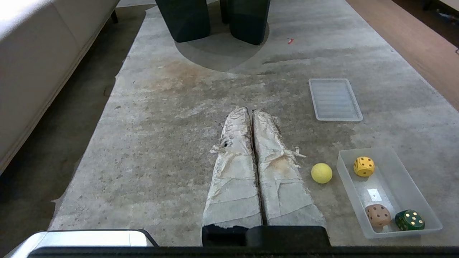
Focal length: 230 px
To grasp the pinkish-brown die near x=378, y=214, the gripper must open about 2 inches.
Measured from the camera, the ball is 29 inches away.
